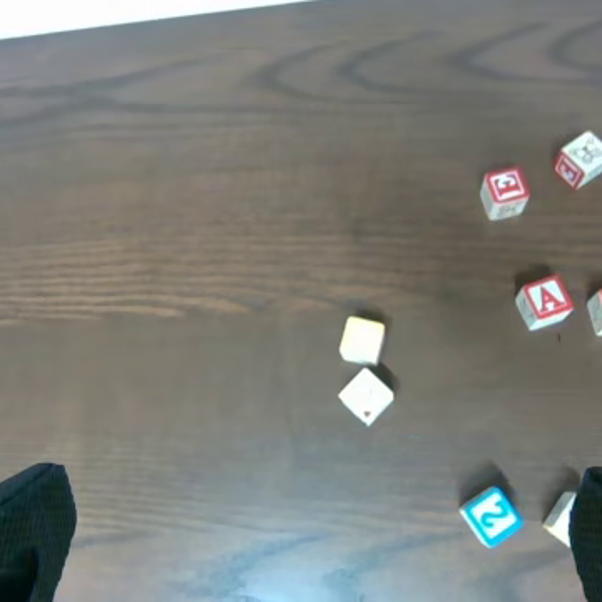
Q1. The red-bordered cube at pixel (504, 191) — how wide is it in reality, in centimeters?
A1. 3.7

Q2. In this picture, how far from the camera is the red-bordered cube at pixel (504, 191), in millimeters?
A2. 450

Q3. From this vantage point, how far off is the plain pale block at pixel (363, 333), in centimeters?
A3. 42.7

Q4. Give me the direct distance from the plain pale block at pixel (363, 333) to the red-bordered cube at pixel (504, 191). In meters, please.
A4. 0.168

